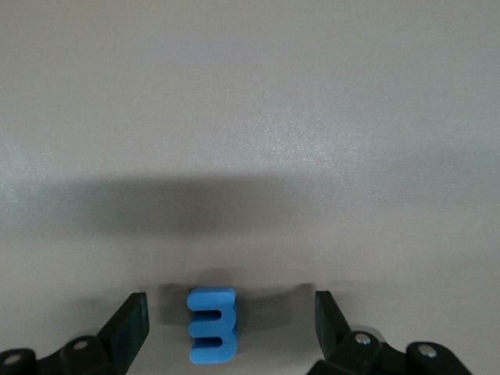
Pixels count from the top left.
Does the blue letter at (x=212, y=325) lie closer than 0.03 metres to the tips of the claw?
Yes.
